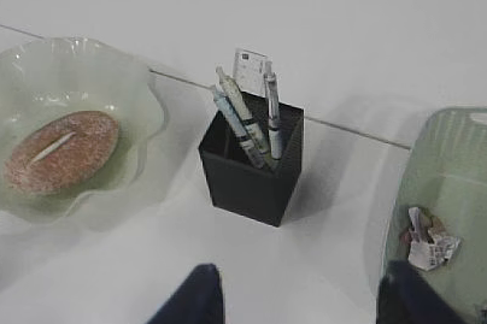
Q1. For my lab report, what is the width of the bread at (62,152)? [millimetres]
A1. 63 mm

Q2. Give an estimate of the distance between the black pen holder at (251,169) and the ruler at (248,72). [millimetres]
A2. 89 mm

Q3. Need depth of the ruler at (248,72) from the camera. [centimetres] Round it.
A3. 52 cm

